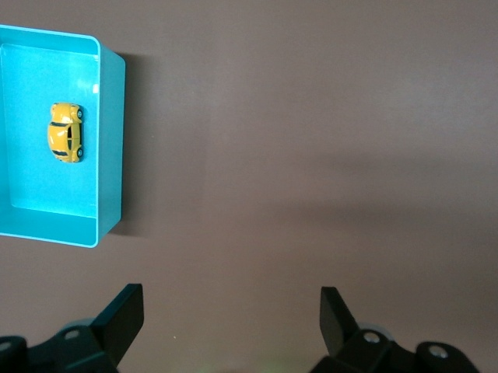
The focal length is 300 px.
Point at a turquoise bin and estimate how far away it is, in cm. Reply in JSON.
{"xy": [54, 201], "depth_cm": 58.0}
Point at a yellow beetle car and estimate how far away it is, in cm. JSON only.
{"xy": [64, 127], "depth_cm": 51.1}
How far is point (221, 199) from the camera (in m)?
0.564
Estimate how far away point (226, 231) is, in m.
0.578
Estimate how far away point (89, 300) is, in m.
0.628
